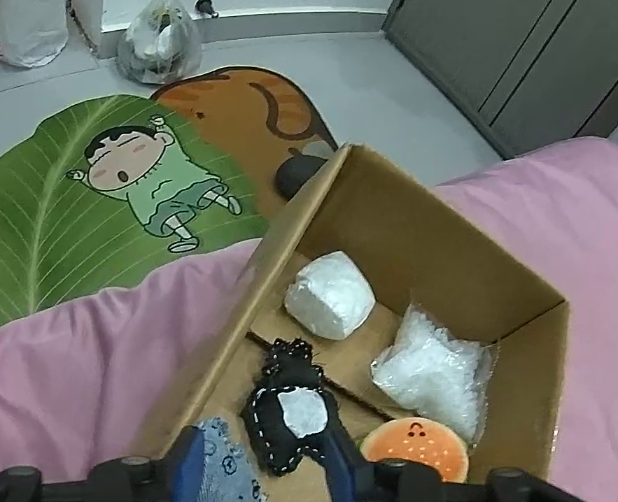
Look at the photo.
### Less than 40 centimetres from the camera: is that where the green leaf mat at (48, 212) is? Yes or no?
No

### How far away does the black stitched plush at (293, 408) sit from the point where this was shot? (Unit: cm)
25.1 centimetres

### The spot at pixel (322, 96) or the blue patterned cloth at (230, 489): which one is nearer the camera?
The blue patterned cloth at (230, 489)

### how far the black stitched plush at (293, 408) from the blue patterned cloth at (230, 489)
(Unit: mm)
57 millimetres

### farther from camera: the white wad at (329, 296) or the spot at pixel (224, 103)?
The spot at pixel (224, 103)

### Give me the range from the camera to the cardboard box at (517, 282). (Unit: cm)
27.6 centimetres

